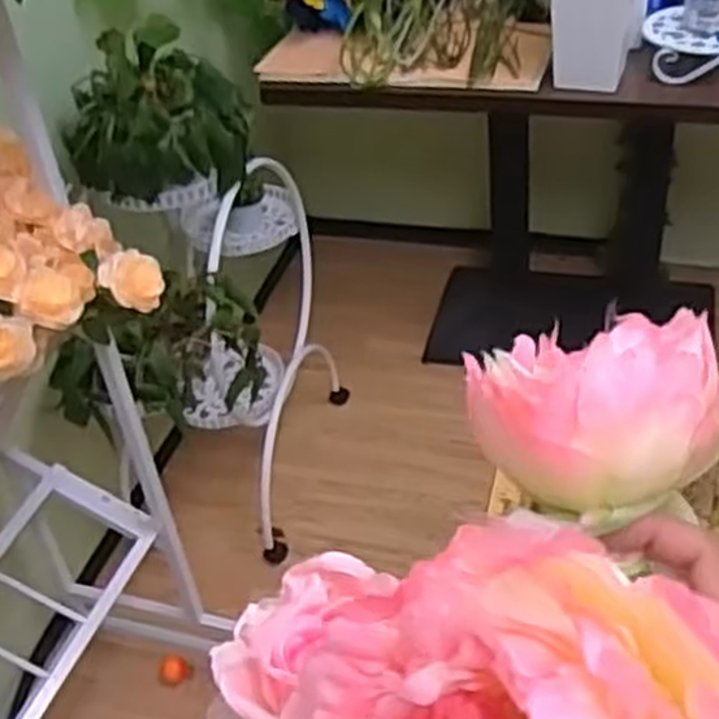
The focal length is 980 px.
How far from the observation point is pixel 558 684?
191 mm

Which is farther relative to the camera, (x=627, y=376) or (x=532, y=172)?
(x=532, y=172)

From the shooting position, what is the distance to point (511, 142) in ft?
7.219

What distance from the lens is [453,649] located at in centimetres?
20.7

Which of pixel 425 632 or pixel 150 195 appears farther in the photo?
pixel 150 195

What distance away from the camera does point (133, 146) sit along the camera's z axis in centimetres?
152.4

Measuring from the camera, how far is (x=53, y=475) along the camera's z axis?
148.0 cm

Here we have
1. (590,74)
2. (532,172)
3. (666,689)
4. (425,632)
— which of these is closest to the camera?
(666,689)

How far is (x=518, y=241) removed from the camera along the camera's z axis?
2.336 m

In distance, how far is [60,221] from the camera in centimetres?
112.3

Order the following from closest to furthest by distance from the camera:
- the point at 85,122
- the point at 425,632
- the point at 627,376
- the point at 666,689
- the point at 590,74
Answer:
1. the point at 666,689
2. the point at 425,632
3. the point at 627,376
4. the point at 85,122
5. the point at 590,74

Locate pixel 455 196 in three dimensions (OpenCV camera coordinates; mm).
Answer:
(227, -380, 2295)

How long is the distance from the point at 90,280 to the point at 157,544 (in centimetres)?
55.3

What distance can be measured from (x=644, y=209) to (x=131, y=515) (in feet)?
4.560

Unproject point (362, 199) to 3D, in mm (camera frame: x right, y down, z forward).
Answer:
(9, -392, 2424)

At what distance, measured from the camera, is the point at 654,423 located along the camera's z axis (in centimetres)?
31.1

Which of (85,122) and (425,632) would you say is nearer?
(425,632)

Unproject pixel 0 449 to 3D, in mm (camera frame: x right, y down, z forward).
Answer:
(-520, 131, 1451)

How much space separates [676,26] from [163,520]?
1.260 metres

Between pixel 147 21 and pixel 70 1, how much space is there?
132 millimetres

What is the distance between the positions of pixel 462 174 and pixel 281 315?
66.0cm

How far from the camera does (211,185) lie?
1.606 m

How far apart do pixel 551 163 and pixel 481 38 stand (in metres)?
0.476
